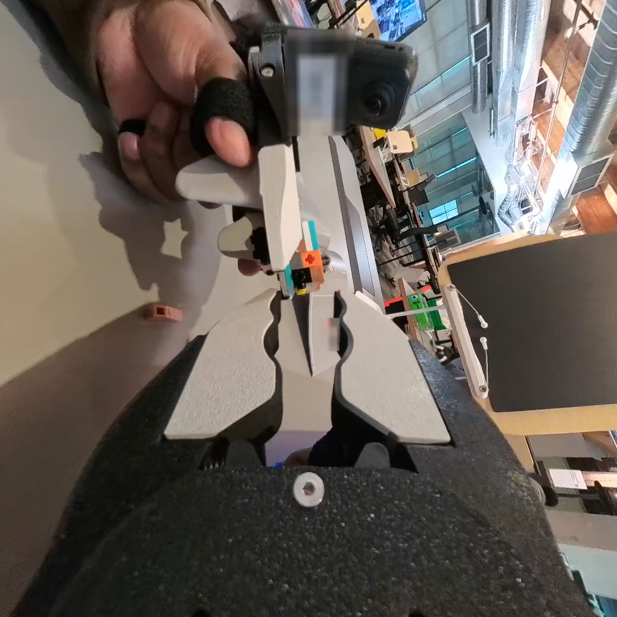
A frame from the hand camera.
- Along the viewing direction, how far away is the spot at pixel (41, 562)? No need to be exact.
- 11 centimeters.
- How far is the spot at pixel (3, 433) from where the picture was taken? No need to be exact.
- 11 centimeters.
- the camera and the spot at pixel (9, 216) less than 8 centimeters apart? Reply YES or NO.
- NO.
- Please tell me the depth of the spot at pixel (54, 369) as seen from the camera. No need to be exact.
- 13 centimeters.
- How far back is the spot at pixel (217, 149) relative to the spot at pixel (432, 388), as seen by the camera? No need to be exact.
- 4 centimeters.
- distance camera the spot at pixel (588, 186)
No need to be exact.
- 343 centimeters.
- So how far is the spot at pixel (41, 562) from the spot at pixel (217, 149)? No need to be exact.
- 19 centimeters.
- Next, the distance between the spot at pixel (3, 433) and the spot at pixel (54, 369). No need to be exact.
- 3 centimeters.
